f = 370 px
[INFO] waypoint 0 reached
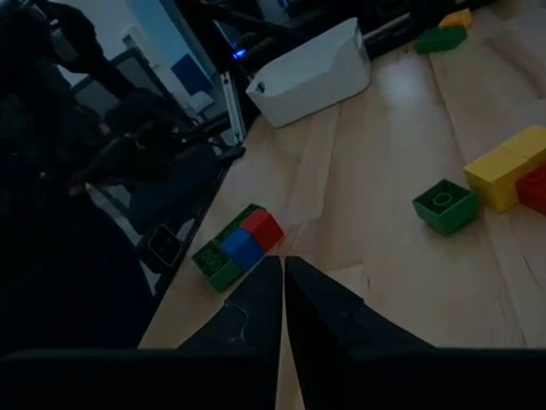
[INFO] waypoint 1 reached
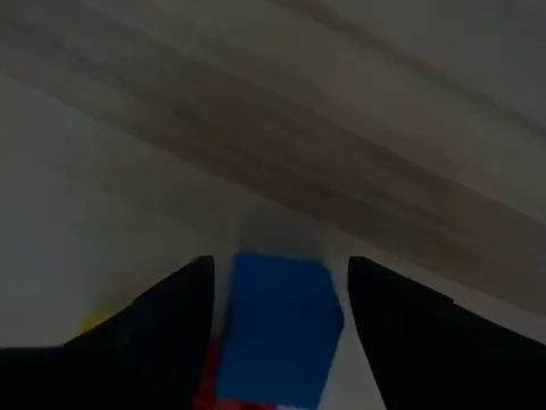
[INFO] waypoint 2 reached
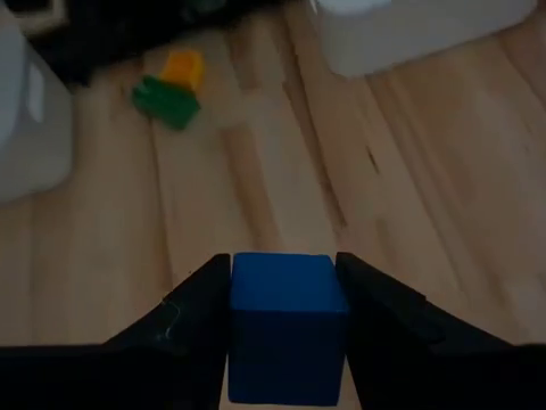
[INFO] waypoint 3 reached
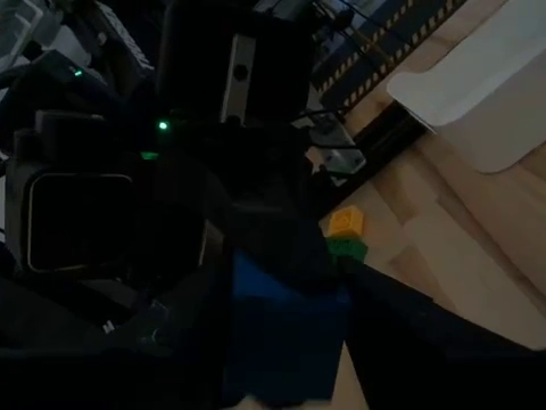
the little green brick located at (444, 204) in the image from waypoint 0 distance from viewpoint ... 11.1 inches
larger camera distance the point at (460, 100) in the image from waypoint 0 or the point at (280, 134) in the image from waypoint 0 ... the point at (280, 134) in the image from waypoint 0
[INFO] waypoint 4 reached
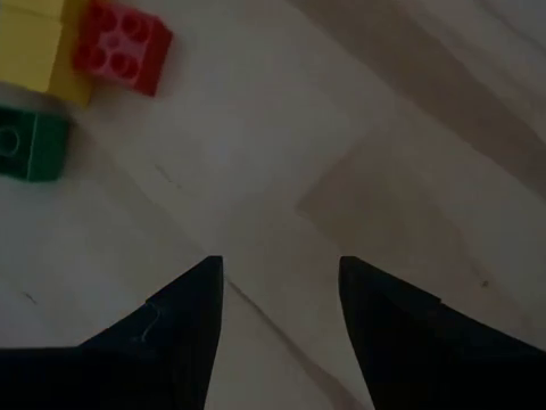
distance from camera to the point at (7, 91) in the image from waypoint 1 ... 3.9 inches
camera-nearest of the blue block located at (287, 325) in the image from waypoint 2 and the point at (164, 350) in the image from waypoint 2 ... the point at (164, 350) in the image from waypoint 2
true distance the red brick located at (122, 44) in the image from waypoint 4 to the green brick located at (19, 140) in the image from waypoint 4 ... 2.5 inches
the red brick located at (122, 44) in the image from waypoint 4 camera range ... 6.1 inches
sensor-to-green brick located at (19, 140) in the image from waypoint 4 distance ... 6.2 inches
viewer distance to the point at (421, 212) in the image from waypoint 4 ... 6.6 inches
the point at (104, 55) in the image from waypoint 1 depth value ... 3.8 inches
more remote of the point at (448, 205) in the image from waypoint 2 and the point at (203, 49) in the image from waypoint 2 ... the point at (203, 49) in the image from waypoint 2
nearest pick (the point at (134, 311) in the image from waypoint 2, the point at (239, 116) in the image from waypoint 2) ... the point at (134, 311) in the image from waypoint 2
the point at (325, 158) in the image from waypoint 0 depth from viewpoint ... 19.0 inches
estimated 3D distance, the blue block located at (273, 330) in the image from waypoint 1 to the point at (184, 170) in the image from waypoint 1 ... 2.0 inches
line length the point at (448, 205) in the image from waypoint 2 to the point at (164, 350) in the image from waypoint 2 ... 10.7 inches
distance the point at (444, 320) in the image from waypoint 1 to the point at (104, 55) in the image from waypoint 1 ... 4.0 inches
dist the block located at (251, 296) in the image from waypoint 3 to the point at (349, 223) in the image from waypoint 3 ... 13.7 inches
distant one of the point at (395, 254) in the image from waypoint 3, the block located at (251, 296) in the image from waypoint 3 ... the point at (395, 254) in the image from waypoint 3
